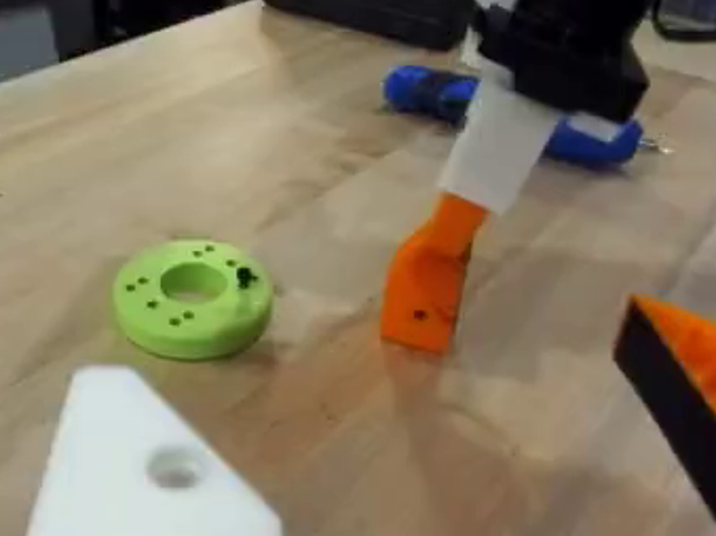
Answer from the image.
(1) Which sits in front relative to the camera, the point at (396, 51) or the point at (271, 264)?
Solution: The point at (271, 264)
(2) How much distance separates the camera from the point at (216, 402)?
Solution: 38.3 centimeters
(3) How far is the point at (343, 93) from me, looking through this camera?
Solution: 70.2 centimeters
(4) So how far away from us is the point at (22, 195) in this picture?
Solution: 51.3 centimeters
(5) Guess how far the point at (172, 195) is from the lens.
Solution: 53.5 centimeters
